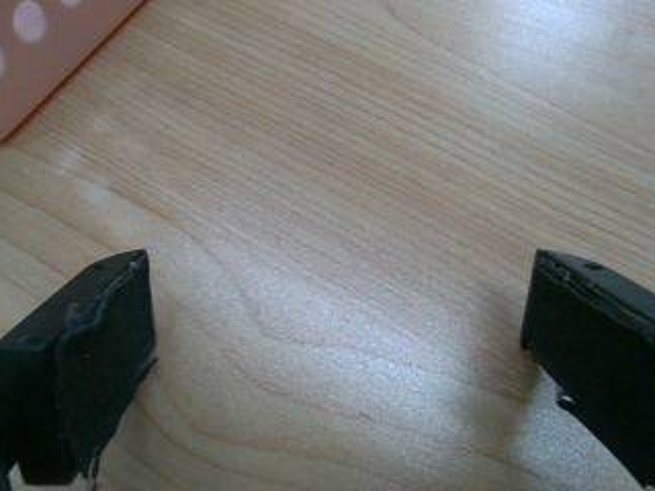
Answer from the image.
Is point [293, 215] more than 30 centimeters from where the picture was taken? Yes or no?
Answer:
No
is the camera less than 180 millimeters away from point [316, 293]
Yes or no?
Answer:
Yes
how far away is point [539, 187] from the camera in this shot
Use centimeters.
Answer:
12.4 centimeters
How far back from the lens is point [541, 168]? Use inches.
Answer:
5.0 inches
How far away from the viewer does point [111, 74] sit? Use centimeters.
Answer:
12.9 centimeters
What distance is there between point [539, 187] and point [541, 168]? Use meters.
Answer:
0.006 meters
